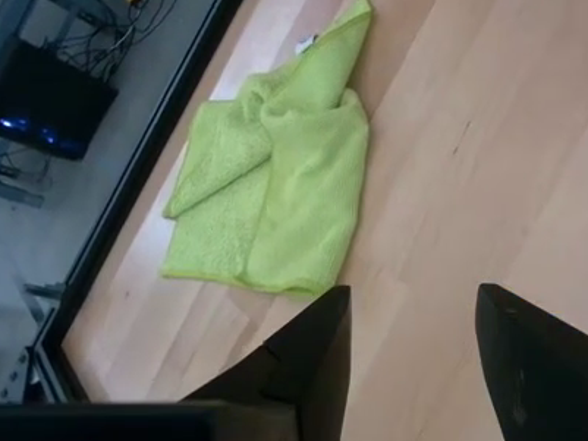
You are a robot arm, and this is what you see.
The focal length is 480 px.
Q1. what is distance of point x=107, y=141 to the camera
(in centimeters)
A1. 282.6

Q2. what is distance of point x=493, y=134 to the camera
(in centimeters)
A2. 26.7

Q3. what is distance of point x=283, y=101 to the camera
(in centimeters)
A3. 35.2

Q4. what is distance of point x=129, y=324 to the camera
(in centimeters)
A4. 46.0

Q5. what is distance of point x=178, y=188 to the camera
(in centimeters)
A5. 45.8

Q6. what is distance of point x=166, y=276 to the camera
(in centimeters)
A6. 44.4

